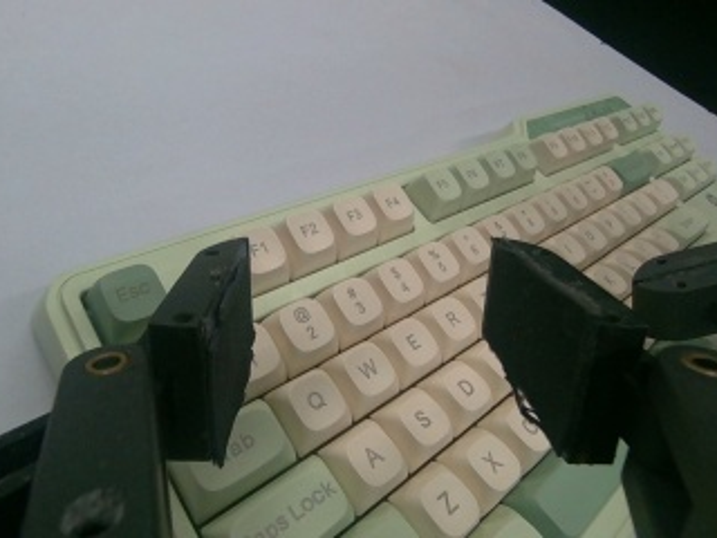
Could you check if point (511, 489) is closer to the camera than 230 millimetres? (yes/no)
yes

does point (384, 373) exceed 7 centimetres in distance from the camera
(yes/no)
yes

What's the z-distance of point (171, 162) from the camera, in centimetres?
20.7 centimetres

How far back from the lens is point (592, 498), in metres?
0.138 metres

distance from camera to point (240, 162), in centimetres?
22.2 centimetres

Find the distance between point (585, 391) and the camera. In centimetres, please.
7.2 centimetres

